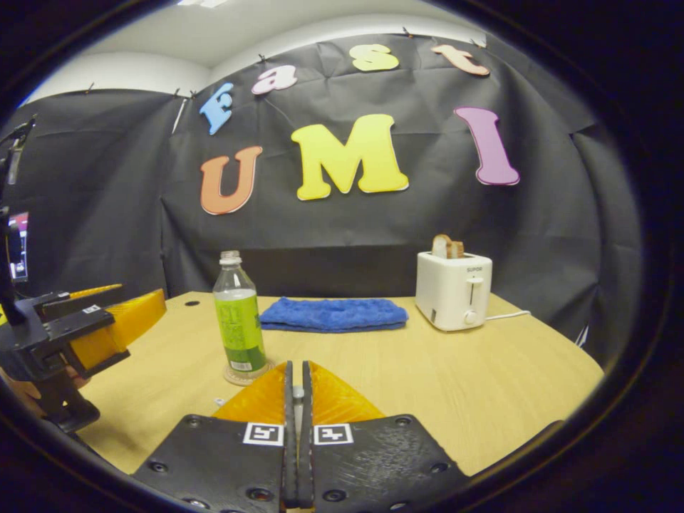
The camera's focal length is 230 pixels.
pixel (x=455, y=172) or pixel (x=172, y=268) farther away = pixel (x=172, y=268)
greater camera distance (pixel (x=355, y=103), pixel (x=446, y=395)) = pixel (x=355, y=103)
pixel (x=258, y=241) z distance from camera = 73.8 cm
